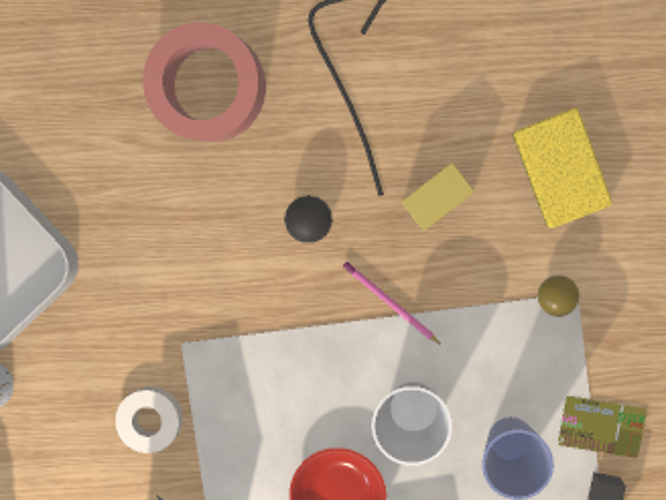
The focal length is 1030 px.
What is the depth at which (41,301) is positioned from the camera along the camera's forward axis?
3.679 feet

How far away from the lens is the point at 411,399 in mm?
1085

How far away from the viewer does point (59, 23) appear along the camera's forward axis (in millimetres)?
1103

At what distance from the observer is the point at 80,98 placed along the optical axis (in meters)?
1.11

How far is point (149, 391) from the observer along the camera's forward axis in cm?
110.0

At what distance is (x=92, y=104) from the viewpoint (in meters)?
1.10

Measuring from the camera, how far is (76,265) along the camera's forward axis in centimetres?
111.0

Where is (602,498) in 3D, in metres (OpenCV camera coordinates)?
(0.277, 0.256, 1.040)

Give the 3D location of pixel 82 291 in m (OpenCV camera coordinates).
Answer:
(-0.266, 0.045, 1.119)

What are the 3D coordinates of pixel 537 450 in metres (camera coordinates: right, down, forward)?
(0.209, 0.205, 1.043)

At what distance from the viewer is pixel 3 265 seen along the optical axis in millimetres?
1123

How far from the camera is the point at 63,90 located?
1107mm
